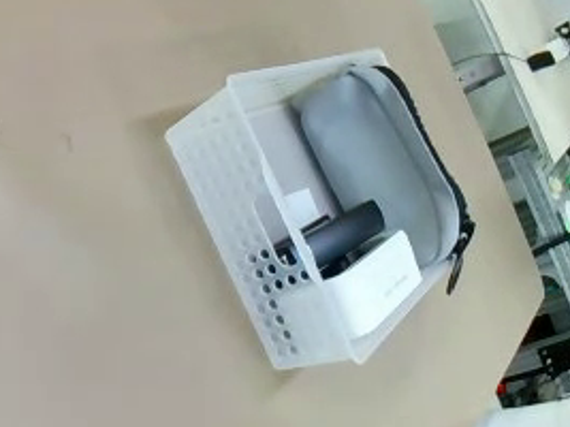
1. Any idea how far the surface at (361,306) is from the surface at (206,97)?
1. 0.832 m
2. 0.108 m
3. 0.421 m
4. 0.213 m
4
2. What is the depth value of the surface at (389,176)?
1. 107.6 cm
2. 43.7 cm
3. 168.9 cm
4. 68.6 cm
4
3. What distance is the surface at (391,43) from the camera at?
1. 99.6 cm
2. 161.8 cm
1
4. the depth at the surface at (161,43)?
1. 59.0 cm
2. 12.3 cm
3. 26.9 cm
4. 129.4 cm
1
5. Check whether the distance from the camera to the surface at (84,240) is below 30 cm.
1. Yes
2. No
2
